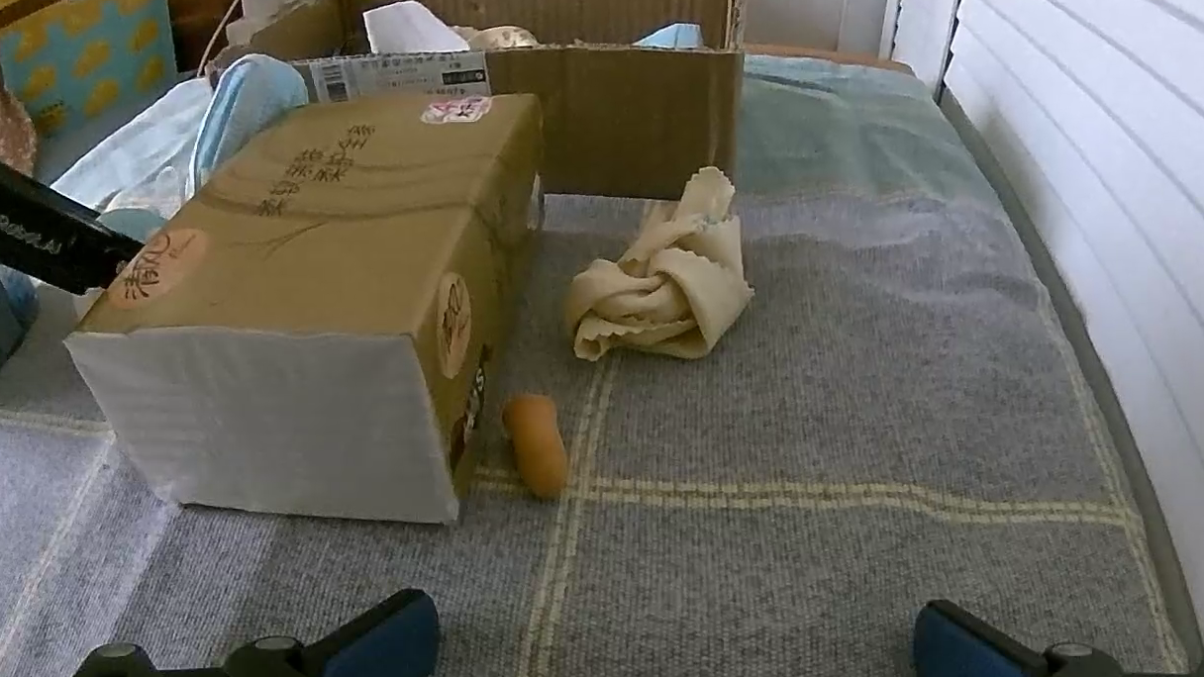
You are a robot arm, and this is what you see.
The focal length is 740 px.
If only the right half of the picture were blacked out, would the cardboard box at pixel 299,349 be mostly blacked out too? Answer in JSON. -> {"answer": "no"}
With pixel x increasing to the right, is the cardboard box at pixel 299,349's x-coordinate minus the image centre's x positive or negative? Answer in JSON. -> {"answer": "negative"}
